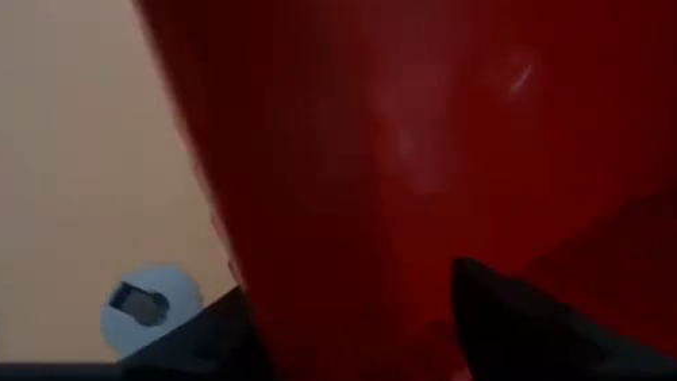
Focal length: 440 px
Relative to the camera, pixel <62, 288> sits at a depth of 35 centimetres.
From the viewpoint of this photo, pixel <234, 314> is 7 centimetres away.
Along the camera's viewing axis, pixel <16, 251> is 35 centimetres out.
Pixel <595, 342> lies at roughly 6 centimetres from the camera.
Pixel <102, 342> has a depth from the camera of 35 centimetres.
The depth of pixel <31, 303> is 35 centimetres.
